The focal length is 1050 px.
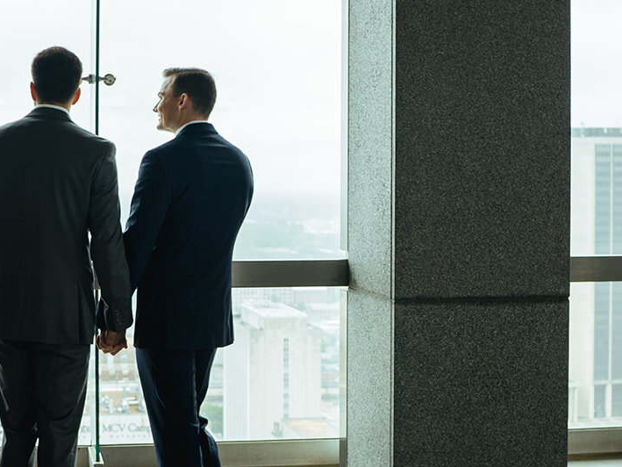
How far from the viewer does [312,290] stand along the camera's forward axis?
3824mm

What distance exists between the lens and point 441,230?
10.7ft

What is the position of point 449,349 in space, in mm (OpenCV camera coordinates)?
(437, 366, 3270)

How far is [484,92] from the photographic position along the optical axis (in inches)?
129

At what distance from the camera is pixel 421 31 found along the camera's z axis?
10.6 ft

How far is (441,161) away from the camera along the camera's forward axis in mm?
3254

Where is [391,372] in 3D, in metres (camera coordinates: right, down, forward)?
(0.25, 0.43, 3.24)

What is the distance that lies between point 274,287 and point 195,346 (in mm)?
456

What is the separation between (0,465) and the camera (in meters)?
3.26

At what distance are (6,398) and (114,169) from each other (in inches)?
30.1

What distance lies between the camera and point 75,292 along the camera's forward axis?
3.16 metres

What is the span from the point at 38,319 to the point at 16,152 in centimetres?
50

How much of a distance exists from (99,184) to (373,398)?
3.62 feet

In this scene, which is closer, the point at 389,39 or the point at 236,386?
the point at 389,39

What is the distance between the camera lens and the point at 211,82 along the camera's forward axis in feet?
11.4

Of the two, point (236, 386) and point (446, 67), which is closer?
point (446, 67)

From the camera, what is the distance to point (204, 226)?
3.32 m

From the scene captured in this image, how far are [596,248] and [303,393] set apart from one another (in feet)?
4.30

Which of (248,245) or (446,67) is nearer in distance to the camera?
(446,67)

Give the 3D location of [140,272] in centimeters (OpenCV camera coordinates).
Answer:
(-53, 12, 333)

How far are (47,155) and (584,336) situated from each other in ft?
7.29
